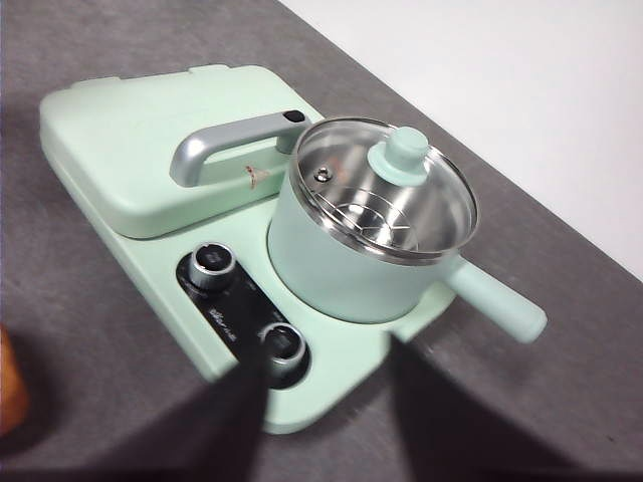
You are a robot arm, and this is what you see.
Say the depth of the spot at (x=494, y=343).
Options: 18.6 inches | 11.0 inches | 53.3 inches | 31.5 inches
18.6 inches
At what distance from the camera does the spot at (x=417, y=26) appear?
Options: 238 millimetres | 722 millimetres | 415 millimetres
722 millimetres
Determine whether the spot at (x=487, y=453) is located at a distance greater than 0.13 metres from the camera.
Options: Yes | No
No
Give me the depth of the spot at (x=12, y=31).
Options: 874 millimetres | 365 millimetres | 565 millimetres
565 millimetres
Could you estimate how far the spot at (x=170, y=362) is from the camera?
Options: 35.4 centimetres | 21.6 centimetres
35.4 centimetres
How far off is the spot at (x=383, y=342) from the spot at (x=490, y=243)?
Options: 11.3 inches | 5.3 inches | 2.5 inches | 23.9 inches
11.3 inches
